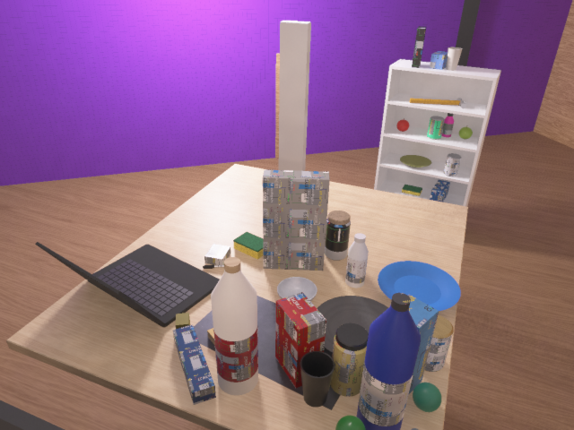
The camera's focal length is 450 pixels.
sensor-to-ball at <427, 397> distance: 89 centimeters
estimated depth of the surface at <131, 287>: 122 centimeters
viewer distance to the box at <194, 365>: 96 centimeters
the sponge at <249, 245> vs the cup at <314, 384> closest: the cup
camera range to the surface at <382, 428>: 84 centimeters
the surface at <201, 282> depth estimate: 124 centimeters
the surface at <422, 252> distance to camera: 142 centimeters
